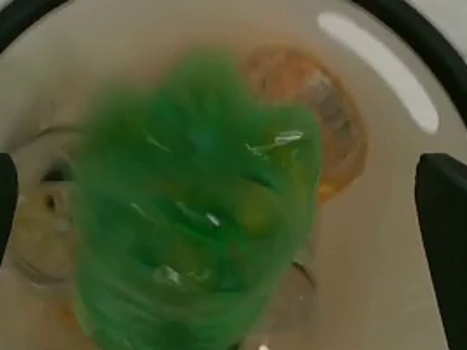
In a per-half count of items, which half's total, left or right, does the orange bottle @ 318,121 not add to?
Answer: Left.
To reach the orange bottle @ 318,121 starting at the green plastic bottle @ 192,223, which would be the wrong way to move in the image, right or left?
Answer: Left.
